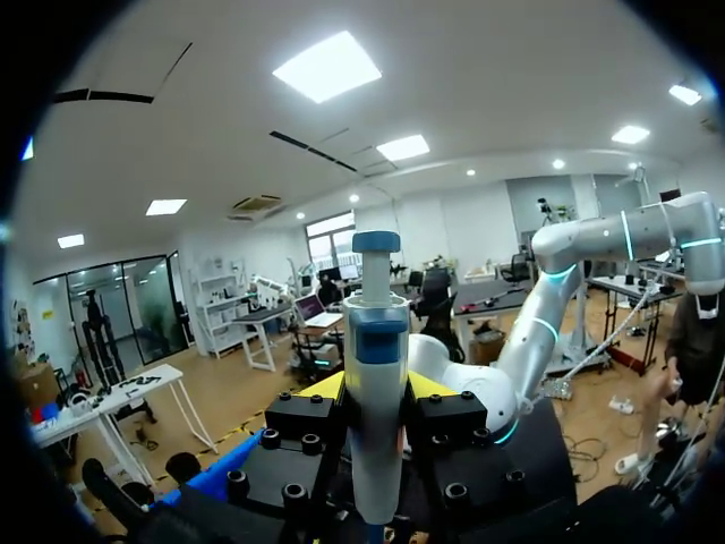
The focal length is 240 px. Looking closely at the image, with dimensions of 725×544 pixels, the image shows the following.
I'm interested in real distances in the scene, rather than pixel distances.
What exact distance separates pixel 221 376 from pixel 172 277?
3.339 meters

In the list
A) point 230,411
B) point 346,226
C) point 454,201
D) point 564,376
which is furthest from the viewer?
point 346,226

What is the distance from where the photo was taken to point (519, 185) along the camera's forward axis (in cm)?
428.3

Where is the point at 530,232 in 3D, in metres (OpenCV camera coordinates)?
(3.366, -1.094, 4.321)

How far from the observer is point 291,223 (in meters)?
5.746

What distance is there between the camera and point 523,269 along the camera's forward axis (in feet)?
13.771

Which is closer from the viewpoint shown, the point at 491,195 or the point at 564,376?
the point at 564,376

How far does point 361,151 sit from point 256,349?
11.992ft

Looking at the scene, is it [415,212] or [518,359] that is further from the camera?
[415,212]

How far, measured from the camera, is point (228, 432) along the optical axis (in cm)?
155.2

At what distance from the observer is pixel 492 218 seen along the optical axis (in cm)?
464.3

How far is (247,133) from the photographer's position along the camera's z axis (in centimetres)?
166.6

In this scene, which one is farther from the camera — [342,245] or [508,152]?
[342,245]

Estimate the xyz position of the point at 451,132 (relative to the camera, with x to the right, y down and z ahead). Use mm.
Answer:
(945, -1864, 2423)

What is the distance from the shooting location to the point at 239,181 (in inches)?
103.41

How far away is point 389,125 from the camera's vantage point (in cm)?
216.7

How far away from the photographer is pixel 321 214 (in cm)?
556.3

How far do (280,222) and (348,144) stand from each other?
347.5 centimetres

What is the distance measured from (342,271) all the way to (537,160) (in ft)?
16.501

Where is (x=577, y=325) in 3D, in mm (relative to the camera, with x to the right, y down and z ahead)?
(1991, 415, 1714)

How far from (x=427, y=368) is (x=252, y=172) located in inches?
122.51

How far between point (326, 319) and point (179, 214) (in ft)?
10.424

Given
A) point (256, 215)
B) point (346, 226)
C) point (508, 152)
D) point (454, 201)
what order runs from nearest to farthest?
point (508, 152) → point (256, 215) → point (454, 201) → point (346, 226)
